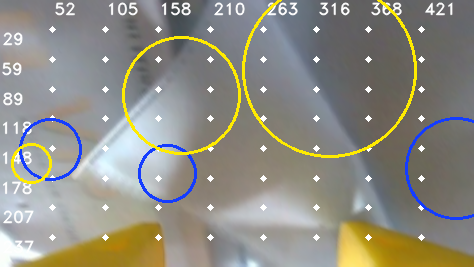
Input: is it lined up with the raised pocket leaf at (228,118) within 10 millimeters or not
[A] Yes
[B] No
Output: B
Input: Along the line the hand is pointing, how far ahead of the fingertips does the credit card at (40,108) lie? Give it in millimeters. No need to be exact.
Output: 13 millimeters
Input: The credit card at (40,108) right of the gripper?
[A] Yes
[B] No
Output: B
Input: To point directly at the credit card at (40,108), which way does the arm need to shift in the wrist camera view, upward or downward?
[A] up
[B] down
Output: A
